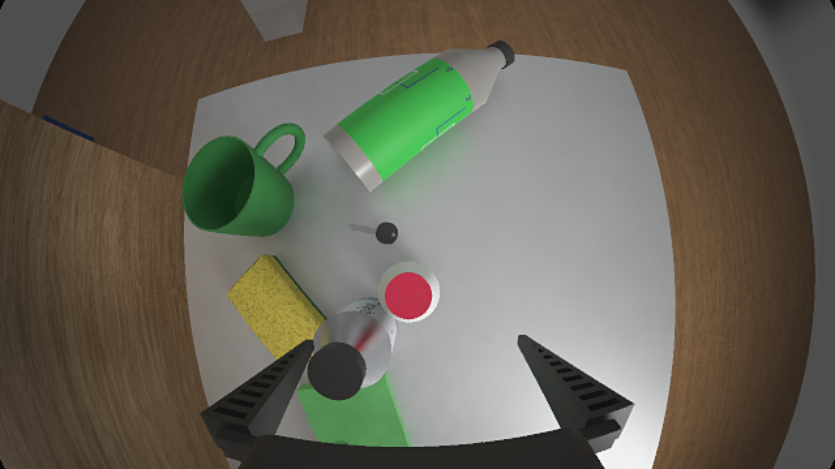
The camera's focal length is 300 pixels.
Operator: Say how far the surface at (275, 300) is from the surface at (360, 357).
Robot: approximately 13.8 centimetres
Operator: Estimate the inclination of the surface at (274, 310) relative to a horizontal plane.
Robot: approximately 0 deg
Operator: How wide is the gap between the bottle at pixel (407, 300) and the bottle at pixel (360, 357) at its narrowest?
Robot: approximately 0.5 centimetres
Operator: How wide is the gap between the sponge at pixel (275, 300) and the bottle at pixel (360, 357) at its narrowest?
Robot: approximately 1.0 centimetres
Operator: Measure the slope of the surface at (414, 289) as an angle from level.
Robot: approximately 0 deg
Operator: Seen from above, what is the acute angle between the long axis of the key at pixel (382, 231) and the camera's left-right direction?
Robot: approximately 12 deg
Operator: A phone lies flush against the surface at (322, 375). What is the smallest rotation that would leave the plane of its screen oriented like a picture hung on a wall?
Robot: approximately 90 deg
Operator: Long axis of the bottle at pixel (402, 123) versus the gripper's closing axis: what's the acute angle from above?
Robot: approximately 40 deg
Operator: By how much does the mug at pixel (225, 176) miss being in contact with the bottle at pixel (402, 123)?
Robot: approximately 1.8 centimetres
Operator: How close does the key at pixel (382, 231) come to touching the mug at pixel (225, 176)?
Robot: approximately 6.1 centimetres
